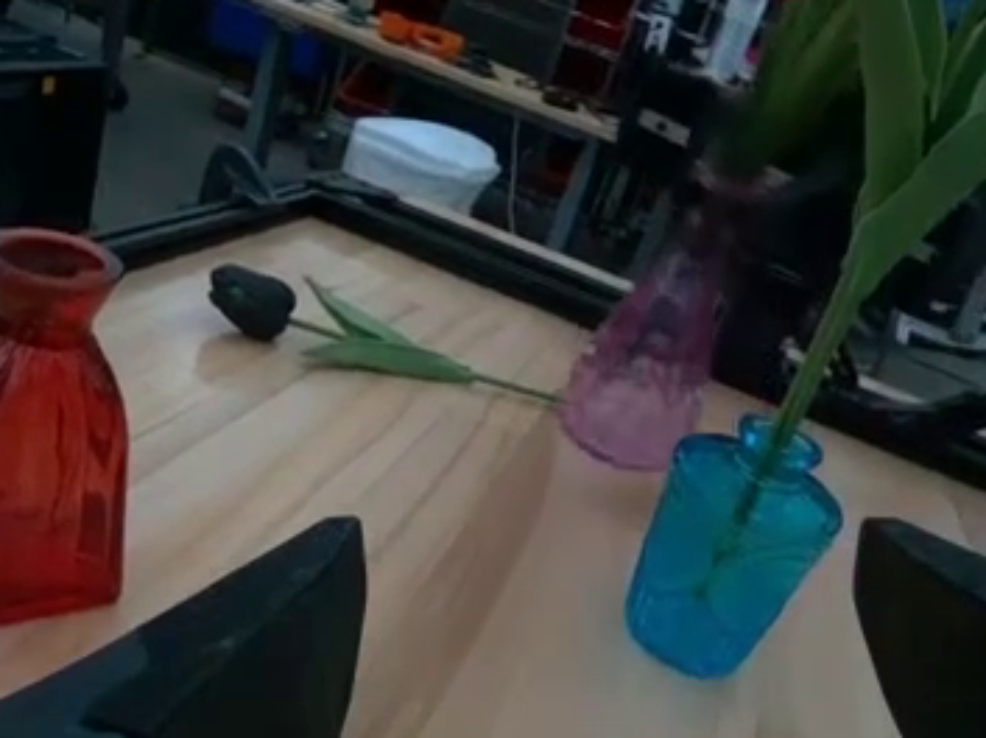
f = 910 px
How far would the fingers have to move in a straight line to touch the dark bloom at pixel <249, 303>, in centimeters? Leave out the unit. 41.9
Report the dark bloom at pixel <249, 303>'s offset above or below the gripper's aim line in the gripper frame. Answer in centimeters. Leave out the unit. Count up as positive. -5.8
